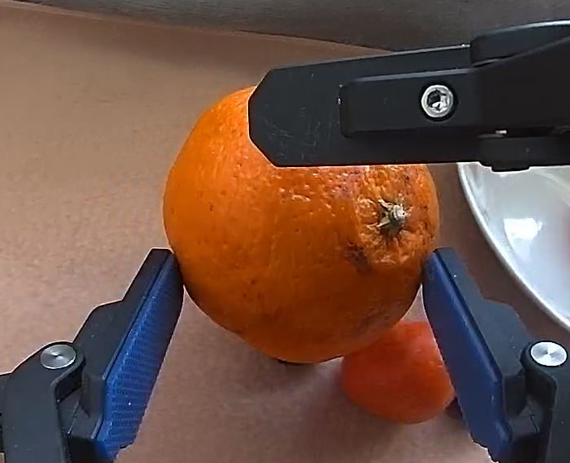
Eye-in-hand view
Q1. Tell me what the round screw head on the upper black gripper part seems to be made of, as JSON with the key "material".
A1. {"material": "metal"}

Q2. closer one? the surface at column 461, row 56 / the surface at column 542, row 236
Reply in plain English.
A2. The surface at column 461, row 56 is nearer.

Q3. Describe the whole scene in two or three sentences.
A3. A black three-fingered gripper with blue pads on its lower fingers is closed around an orange above a plain brownish surface. A smaller, smooth red-orange item sits behind the lower right finger, and part of a shiny white dish is visible at the right edge.

Q4. Estimate the distance that separates the large orange at column 300, row 230 and the surface at column 147, row 6. Reply in plain English.
A4. About 170 millimetres, straight-line.

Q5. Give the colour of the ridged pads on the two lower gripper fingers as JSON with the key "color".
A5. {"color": "blue"}

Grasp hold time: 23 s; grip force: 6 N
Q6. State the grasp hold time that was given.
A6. 23 s

Q7. depth of the large orange at column 300, row 230
Reply in plain English.
A7. It's about 102 millimetres away.

